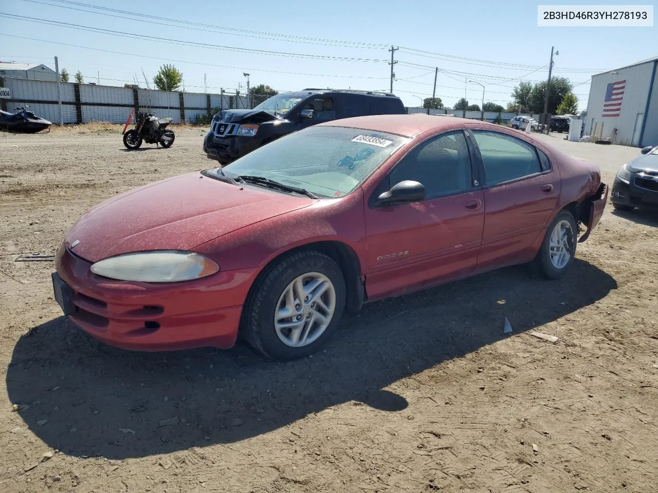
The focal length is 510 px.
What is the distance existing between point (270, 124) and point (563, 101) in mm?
70967

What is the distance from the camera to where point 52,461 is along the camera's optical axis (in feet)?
7.54

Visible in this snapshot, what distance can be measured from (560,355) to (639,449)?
39.2 inches

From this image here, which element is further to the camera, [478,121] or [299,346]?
[478,121]

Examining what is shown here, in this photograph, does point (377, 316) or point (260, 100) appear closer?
point (377, 316)

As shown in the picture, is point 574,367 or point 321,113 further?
point 321,113

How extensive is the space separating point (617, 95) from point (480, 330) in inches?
1315

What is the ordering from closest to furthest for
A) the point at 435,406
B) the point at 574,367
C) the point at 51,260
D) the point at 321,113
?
the point at 435,406 < the point at 574,367 < the point at 51,260 < the point at 321,113

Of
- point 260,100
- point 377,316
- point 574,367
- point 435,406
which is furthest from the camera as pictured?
point 260,100

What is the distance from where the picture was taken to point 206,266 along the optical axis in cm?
282

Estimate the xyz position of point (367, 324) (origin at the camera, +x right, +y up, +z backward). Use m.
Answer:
(0.29, -0.59, -3.84)

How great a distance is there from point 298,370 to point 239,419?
0.58 metres

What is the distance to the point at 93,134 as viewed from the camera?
2192cm

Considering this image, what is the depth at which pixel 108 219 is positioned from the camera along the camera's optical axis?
330cm

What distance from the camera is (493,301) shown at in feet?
14.5

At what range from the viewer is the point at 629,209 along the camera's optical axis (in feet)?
29.0

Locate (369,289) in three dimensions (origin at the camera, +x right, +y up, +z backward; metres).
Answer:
(0.28, -0.30, -3.54)

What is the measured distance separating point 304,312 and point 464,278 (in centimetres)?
198

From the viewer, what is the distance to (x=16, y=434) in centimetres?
246

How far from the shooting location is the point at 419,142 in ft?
12.6

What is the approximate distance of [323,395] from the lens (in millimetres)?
2926

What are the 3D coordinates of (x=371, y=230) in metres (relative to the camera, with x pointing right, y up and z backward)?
(0.29, 0.10, -3.40)

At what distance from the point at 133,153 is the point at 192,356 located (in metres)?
12.4
